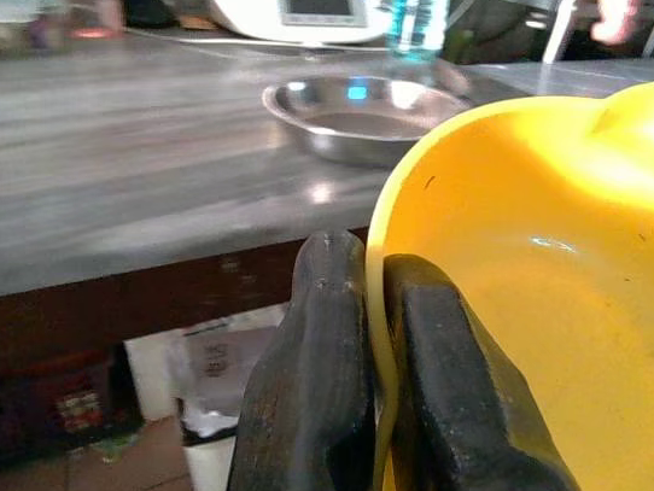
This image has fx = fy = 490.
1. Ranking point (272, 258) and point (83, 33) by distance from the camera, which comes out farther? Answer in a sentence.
In this photo, of point (272, 258) and point (83, 33), the more distant one is point (83, 33).
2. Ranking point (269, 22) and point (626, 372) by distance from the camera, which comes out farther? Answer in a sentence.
In this photo, of point (269, 22) and point (626, 372), the more distant one is point (269, 22).
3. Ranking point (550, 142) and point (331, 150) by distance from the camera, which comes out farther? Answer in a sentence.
In this photo, of point (550, 142) and point (331, 150), the more distant one is point (331, 150).
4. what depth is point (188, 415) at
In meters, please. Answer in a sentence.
Point (188, 415) lies at roughly 0.721 m from the camera.
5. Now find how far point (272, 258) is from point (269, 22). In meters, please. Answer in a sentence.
Point (269, 22) and point (272, 258) are 0.443 m apart.
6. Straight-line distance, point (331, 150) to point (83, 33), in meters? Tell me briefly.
Straight-line distance, point (331, 150) to point (83, 33): 0.501 m.
